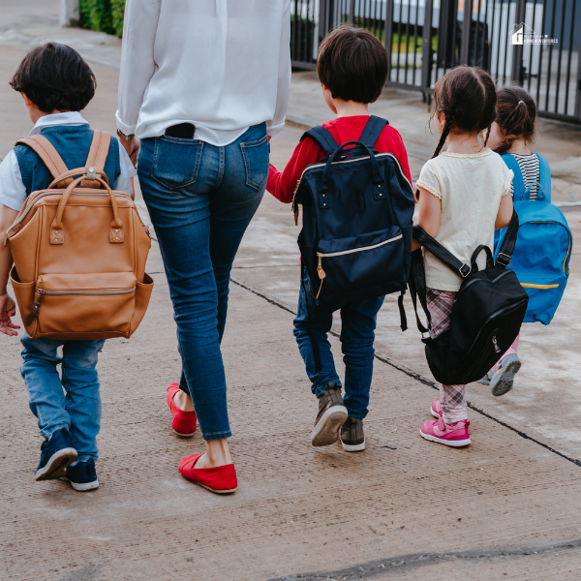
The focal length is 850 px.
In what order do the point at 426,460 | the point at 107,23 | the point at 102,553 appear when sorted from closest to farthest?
1. the point at 102,553
2. the point at 426,460
3. the point at 107,23

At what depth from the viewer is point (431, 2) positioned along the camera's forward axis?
11422 millimetres

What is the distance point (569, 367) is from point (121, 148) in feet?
8.36

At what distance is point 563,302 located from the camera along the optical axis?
5.24 metres

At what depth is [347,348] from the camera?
10.6 ft

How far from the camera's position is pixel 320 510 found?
2885 mm

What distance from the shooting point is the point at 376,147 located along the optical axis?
3029 mm

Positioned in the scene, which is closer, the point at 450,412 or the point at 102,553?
the point at 102,553

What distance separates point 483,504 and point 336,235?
1.07 meters

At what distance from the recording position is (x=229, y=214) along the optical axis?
2.91m

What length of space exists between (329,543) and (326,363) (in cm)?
76

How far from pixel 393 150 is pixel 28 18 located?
2215cm

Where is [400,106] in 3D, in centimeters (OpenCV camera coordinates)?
(157, -264, 1219)

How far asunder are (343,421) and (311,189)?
0.85 m

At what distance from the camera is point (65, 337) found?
2.72 m

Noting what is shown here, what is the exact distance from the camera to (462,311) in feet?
10.4

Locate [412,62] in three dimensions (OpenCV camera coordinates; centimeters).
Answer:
(198, -372, 1389)

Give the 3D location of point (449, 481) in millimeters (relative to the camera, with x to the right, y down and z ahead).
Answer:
(585, 703, 3125)

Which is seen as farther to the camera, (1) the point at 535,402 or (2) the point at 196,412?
(1) the point at 535,402

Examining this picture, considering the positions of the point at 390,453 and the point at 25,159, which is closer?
the point at 25,159

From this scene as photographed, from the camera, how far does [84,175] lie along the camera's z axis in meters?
2.66

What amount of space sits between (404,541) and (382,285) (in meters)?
0.87

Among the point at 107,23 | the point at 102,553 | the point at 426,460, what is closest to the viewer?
the point at 102,553
